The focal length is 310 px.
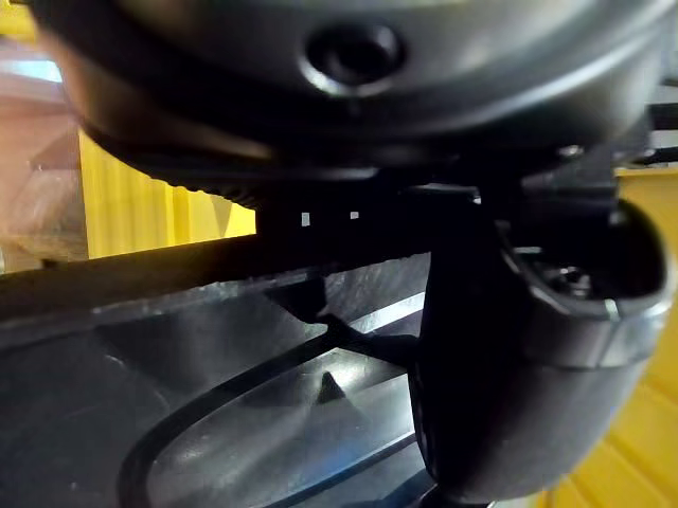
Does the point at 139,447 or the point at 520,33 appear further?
the point at 139,447

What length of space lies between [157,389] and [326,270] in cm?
5.0

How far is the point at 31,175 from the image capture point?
1.166 ft

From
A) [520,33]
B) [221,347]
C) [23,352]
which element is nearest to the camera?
[520,33]

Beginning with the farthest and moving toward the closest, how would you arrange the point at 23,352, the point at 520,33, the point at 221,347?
the point at 221,347 → the point at 23,352 → the point at 520,33

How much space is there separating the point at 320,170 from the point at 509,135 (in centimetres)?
3.0

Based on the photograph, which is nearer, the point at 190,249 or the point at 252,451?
the point at 190,249

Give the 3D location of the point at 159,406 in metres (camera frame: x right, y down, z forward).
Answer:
(-0.047, 0.033, 0.079)

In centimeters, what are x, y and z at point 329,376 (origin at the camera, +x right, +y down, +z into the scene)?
(-0.7, 3.4, 10.5)

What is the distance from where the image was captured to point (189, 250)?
0.079m

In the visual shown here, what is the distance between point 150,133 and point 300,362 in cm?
7.0

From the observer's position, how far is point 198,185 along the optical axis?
6.6 centimetres

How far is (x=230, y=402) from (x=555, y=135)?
9.6 cm

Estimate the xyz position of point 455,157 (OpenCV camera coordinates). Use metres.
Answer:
(0.017, -0.019, 0.053)

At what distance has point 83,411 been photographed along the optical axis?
2.75 inches

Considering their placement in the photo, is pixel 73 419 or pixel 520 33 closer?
pixel 520 33

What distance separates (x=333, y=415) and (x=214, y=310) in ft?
0.198

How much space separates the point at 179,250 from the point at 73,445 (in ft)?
0.161

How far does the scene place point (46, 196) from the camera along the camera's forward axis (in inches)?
13.80

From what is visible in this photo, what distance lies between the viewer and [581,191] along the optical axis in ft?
0.173

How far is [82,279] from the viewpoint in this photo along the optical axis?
64mm

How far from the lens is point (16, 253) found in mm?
369

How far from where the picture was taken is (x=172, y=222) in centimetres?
19.0
